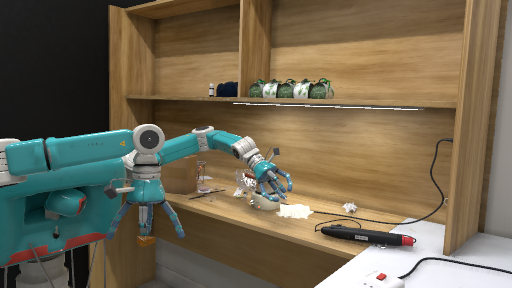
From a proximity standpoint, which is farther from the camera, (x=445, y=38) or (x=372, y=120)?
(x=372, y=120)

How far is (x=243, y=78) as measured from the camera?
159.0 centimetres

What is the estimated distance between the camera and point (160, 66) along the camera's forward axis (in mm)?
2243

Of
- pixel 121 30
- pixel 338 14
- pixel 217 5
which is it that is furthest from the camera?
pixel 121 30

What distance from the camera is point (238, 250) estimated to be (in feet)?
6.25

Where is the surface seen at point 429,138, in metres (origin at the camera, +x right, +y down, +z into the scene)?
(0.625, -0.020, 1.318)

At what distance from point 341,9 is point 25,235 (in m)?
1.37

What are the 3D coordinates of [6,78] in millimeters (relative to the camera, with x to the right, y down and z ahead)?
(-1142, -300, 1674)

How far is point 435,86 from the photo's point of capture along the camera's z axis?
1.30 meters

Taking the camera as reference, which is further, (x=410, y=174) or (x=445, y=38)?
(x=410, y=174)

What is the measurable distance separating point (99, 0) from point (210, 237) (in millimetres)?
1426

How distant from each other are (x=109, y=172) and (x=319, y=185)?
876 mm

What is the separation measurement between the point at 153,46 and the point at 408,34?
1.51 meters

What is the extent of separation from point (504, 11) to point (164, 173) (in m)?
1.39

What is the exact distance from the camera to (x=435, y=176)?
1.31 metres

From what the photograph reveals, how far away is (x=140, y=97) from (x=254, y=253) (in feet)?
3.43

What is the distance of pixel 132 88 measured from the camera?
2164 mm

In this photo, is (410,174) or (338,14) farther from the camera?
(338,14)

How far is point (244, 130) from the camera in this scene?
185.7cm

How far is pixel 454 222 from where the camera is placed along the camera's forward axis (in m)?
1.02

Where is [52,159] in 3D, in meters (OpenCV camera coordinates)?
(-0.394, 0.030, 0.708)

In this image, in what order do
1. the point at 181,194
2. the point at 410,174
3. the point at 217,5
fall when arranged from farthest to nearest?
the point at 217,5 → the point at 181,194 → the point at 410,174

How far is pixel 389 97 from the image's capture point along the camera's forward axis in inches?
55.02
